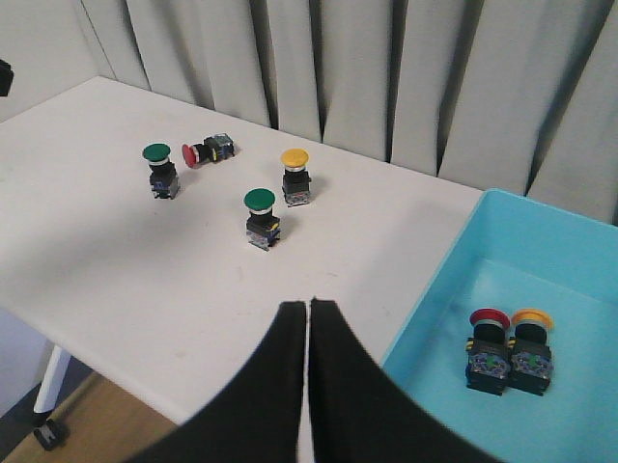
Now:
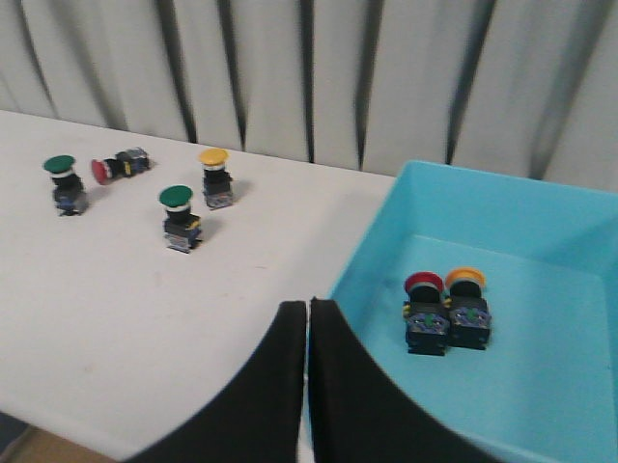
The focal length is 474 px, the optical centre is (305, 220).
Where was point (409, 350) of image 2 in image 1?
[468, 385]
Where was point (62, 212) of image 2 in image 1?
[156, 195]
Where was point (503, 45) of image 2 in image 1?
[608, 80]
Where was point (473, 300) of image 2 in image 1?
[537, 346]
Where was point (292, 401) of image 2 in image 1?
on the gripper
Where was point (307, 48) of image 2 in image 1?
[398, 53]
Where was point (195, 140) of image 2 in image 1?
[276, 126]
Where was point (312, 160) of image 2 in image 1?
[389, 160]
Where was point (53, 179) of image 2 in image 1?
[151, 166]
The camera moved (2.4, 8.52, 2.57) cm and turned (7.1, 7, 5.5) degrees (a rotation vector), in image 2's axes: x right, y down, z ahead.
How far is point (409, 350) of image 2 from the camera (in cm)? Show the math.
Match in image 1: (468, 385)
Lens distortion: small
With the camera's turn undone = (468, 385) rotated by (-7.1, -7, -5.5) degrees = (430, 432)
Disparity in y = 432 - 350 = 82 px
Pixels from centre = 432 - 220 = 212 px
Depth = (focal length * move down - pixels from centre * move ahead) / disparity = (474 * 8.52 - 212 * 2.57) / 82 = (4038.48 - 544.84) / 82 = 3493.64 / 82 = 42.6 cm
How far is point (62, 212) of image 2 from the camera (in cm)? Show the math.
Match in image 1: (156, 195)
Lens distortion: small
With the camera's turn undone = (156, 195) rotated by (-7.1, -7, -5.5) degrees = (90, 272)
Disparity in y = 272 - 212 = 60 px
Pixels from centre = 272 - 220 = 52 px
Depth = (focal length * move down - pixels from centre * move ahead) / disparity = (474 * 8.52 - 52 * 2.57) / 60 = (4038.48 - 133.64) / 60 = 3904.84 / 60 = 65.1 cm
